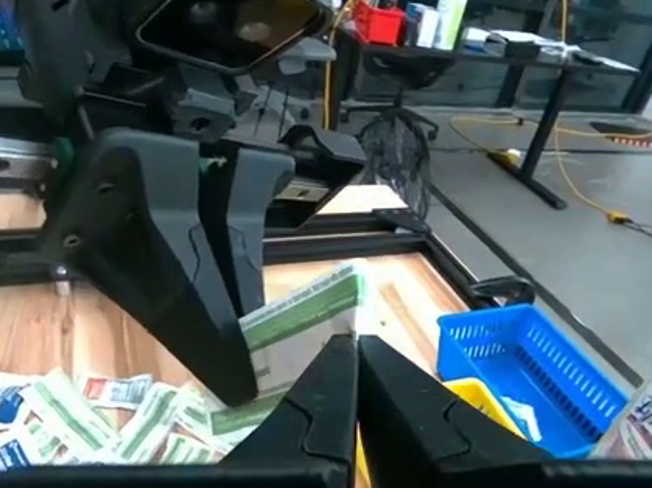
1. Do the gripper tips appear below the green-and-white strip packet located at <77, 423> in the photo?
No.
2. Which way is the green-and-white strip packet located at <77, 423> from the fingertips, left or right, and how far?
7.2in left.
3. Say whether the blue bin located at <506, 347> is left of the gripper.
No.
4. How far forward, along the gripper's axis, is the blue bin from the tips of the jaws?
13.6in.
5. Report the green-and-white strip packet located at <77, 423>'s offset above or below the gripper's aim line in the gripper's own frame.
7.1in down.
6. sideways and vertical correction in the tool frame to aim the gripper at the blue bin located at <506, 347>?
7.1in right, 7.7in down.
